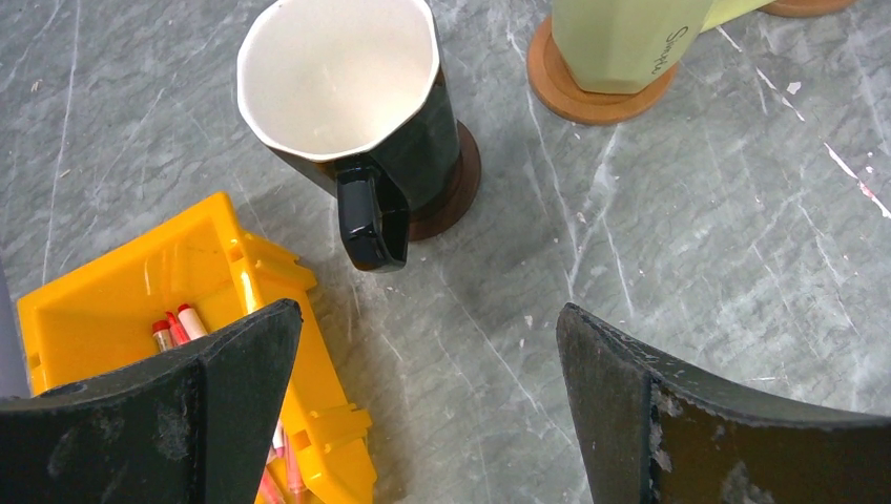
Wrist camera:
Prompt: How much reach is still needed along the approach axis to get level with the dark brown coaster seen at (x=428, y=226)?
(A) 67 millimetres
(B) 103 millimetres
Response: (B) 103 millimetres

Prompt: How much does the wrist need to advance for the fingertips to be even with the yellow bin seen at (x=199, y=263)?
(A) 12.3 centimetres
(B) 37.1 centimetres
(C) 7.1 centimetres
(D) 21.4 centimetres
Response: (C) 7.1 centimetres

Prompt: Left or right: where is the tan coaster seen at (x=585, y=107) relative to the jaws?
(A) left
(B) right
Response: (B) right

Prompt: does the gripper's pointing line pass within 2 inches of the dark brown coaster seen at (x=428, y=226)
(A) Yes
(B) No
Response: (B) No

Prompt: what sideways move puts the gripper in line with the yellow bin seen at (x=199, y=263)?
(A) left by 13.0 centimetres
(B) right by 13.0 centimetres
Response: (A) left by 13.0 centimetres

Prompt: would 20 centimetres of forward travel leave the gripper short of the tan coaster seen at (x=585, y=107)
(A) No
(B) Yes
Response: (A) No

